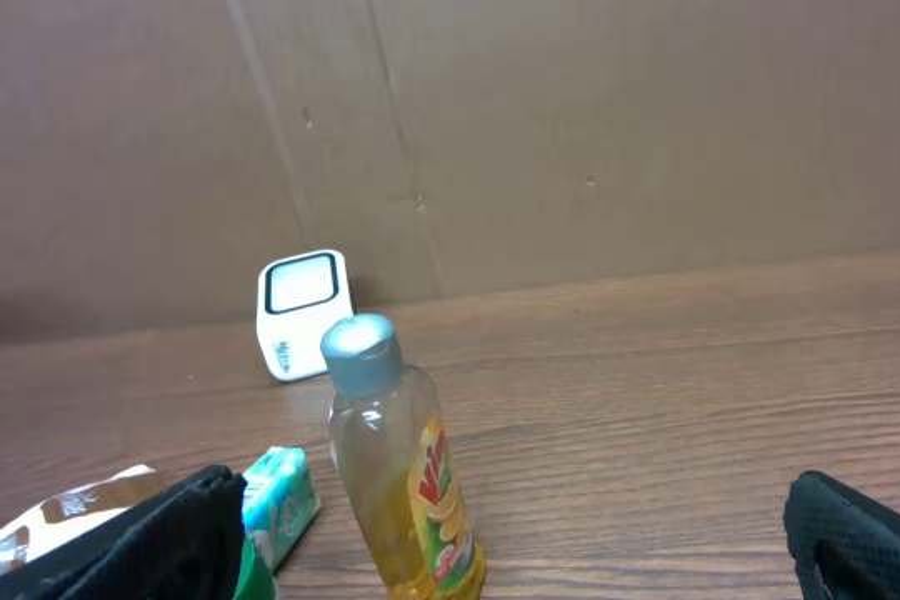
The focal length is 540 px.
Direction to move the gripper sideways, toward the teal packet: left.
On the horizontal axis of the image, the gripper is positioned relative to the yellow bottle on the right.
